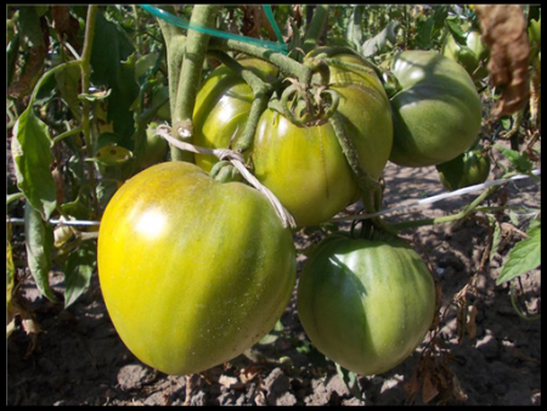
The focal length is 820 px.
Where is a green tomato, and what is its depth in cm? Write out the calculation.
Location: (192, 266)
Endpoints: (158, 164), (224, 361)
Span in the image = sqrt((224 - 158)**2 + (361 - 164)**2) = 208 px
Actual span ~ 9.5 cm
Depth = focal length * actual span / span in the image = 820 * 9.5 / 208 = 37.5 cm
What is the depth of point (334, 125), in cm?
39.2
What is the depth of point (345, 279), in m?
0.442
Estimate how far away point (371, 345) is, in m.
0.436
